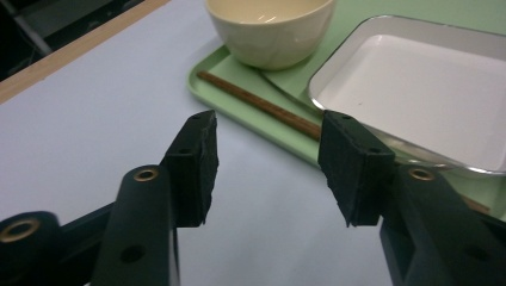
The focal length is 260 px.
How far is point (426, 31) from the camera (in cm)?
27.6
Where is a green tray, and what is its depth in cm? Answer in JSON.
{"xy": [279, 86], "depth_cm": 25.0}
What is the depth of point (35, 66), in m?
0.383
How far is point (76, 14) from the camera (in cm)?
151.3
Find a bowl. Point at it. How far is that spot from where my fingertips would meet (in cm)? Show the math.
Where the fingertips would meet: at (264, 131), depth ≈ 10.8 cm
Bowl: at (271, 30), depth ≈ 20.1 cm
Forward = object depth - fingertip depth = 20.1 - 10.8 = 9.3 cm
Right of the fingertips ≈ 1.0 cm
Down from the fingertips ≈ -8.3 cm
Distance = √(forward² + right² + down²) = √(9.3² + 1.0² + (-8.3)²) = 12.5 cm
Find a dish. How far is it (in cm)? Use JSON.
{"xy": [412, 75], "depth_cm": 23.8}
